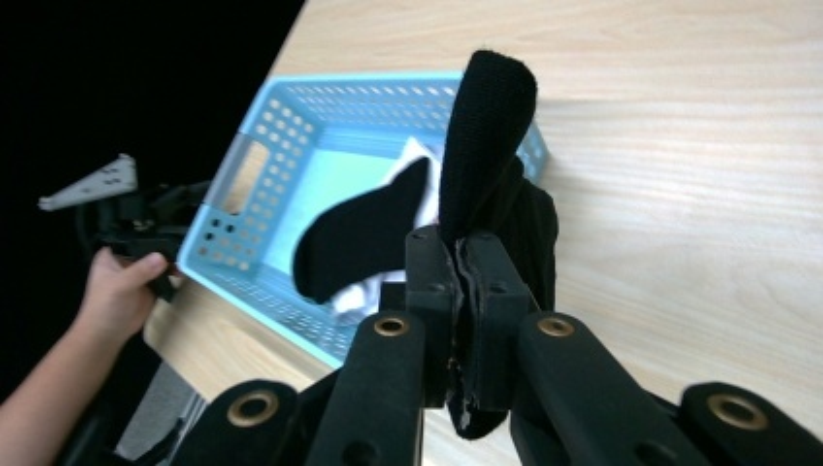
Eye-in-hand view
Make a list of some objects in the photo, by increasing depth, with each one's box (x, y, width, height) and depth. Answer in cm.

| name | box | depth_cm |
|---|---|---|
| white cloth | [330, 138, 113, 184] | 34.0 |
| light blue plastic basket | [179, 72, 370, 295] | 46.5 |

